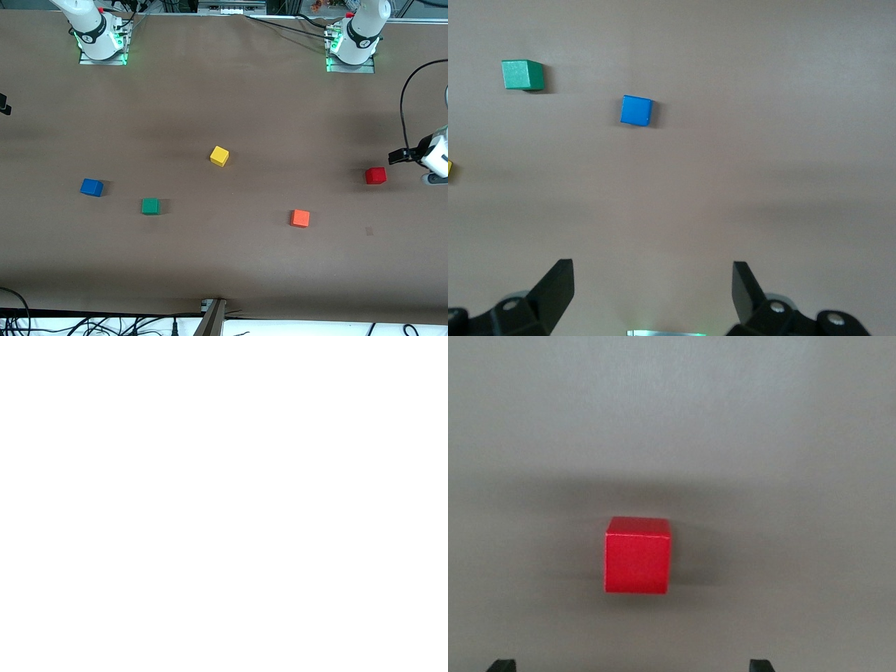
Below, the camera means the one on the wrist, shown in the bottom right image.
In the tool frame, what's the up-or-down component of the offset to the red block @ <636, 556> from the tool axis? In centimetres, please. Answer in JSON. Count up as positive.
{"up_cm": 2.4}

